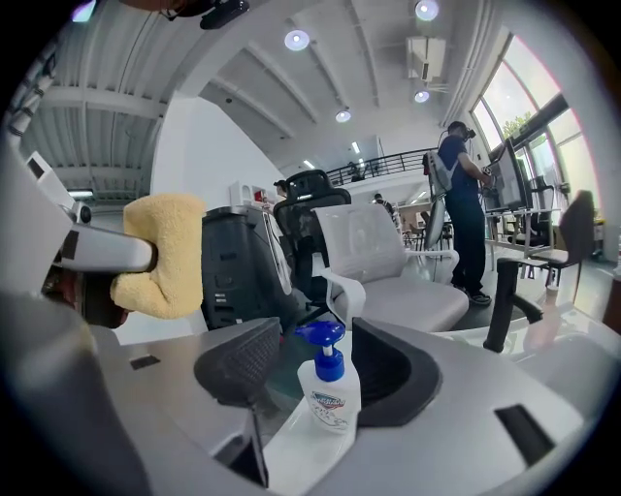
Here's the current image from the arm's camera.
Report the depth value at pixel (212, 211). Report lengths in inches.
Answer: 32.1 in
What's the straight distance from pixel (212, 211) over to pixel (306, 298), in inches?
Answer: 46.2 in
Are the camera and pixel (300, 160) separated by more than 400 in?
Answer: no
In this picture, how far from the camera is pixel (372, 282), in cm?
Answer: 73.8 cm
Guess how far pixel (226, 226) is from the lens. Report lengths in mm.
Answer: 876 mm
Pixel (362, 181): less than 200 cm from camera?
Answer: no
